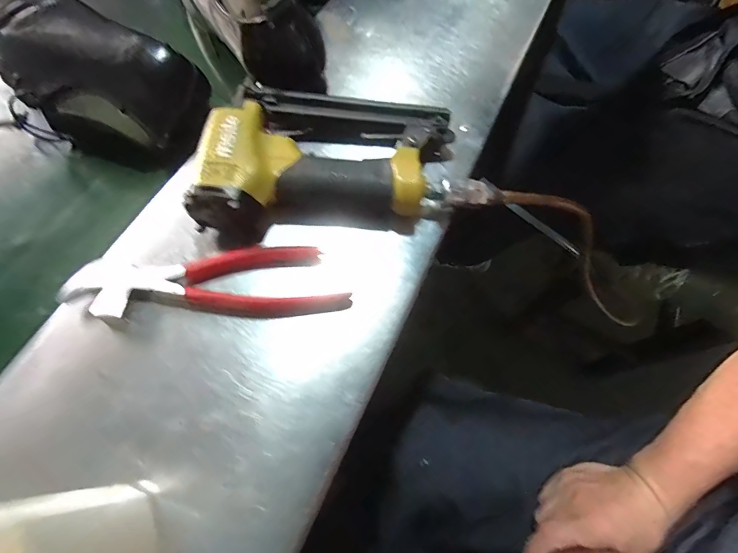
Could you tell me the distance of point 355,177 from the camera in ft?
0.972

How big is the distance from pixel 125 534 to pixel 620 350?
99.0 cm

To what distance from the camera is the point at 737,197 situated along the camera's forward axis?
469 mm

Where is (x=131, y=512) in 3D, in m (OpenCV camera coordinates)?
(-0.127, 0.127, 0.212)

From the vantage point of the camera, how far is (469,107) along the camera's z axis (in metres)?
0.382

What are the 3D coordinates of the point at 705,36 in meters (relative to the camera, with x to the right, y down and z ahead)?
(0.463, -0.330, 0.543)

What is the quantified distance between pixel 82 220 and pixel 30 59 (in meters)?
0.138

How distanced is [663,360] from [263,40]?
38.78 inches

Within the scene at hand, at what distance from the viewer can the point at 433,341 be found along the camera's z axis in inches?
41.93

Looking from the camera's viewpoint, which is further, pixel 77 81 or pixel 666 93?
pixel 666 93

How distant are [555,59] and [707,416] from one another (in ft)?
1.682

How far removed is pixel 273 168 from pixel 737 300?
0.675m

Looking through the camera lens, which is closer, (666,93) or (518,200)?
(518,200)

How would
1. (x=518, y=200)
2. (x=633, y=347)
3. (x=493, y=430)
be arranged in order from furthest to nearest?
(x=633, y=347), (x=493, y=430), (x=518, y=200)

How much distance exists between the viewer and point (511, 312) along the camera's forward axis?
1.013 m

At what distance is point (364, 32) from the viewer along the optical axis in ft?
1.419

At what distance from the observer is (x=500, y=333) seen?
103.1 cm

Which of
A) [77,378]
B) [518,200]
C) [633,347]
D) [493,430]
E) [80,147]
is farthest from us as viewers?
[633,347]

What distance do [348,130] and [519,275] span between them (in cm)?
74.9

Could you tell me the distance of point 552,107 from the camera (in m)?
0.562

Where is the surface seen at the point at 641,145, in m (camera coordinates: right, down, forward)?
(0.357, -0.172, 0.519)

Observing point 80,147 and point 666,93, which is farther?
point 666,93

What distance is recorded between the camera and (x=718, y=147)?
0.495m
